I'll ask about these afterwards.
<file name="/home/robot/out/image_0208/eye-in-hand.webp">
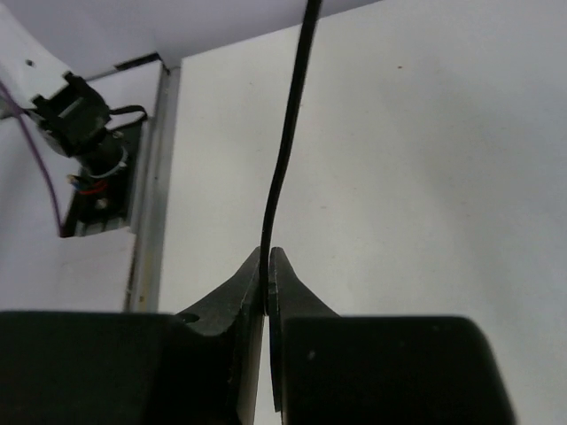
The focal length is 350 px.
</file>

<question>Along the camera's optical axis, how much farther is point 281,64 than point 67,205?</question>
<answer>Roughly 0.088 m.</answer>
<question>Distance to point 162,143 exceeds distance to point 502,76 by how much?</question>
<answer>Roughly 0.101 m.</answer>
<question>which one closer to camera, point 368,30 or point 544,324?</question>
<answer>Point 544,324.</answer>
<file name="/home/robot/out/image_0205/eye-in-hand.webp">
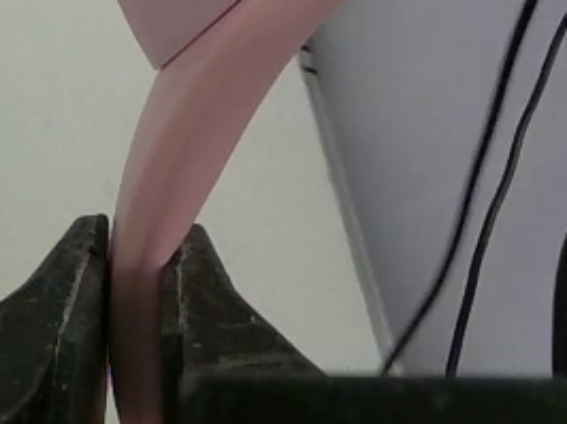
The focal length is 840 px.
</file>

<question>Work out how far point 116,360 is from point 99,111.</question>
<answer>Roughly 0.595 m.</answer>
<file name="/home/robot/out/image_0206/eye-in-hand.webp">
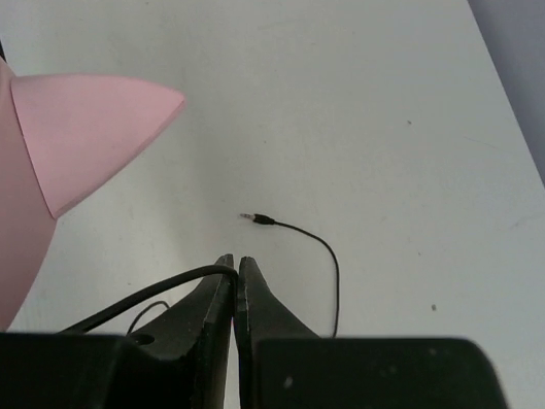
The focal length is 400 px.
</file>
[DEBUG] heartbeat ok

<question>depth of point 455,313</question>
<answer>Roughly 0.417 m.</answer>
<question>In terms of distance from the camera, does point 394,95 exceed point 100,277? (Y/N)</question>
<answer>Y.</answer>
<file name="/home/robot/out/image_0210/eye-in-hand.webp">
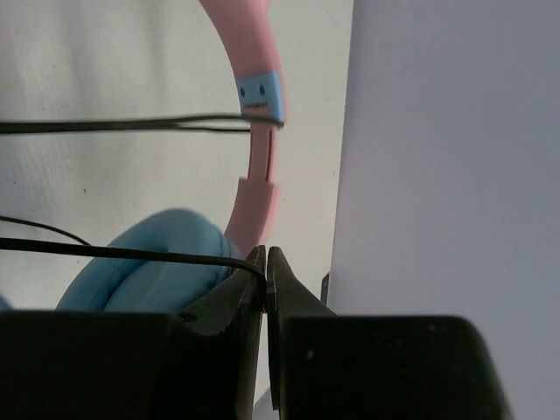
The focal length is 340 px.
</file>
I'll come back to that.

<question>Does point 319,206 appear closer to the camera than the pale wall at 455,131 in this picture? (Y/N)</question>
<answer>N.</answer>
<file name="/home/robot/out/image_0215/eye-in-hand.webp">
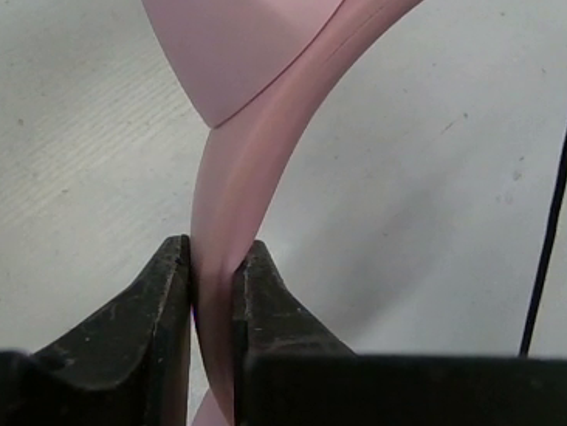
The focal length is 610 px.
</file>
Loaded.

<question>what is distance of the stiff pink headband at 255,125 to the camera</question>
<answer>Roughly 0.109 m.</answer>
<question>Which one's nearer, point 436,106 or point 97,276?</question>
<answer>Point 97,276.</answer>
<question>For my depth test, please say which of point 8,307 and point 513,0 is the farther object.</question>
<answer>Point 513,0.</answer>
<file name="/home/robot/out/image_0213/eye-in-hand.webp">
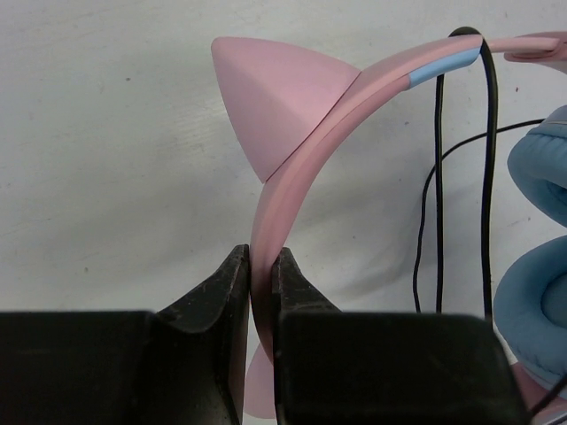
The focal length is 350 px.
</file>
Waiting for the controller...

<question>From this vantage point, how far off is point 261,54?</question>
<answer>Roughly 0.108 m.</answer>
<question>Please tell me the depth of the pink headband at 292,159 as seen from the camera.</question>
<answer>Roughly 0.108 m.</answer>
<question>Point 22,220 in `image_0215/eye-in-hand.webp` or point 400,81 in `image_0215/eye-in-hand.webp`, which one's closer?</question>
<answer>Point 22,220 in `image_0215/eye-in-hand.webp`.</answer>
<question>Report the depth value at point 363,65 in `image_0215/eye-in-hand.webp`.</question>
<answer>Roughly 0.343 m.</answer>
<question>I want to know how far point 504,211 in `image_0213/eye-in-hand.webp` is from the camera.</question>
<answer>Roughly 0.278 m.</answer>
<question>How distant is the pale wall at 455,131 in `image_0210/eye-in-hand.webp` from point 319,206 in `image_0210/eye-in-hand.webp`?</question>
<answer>Roughly 0.227 m.</answer>
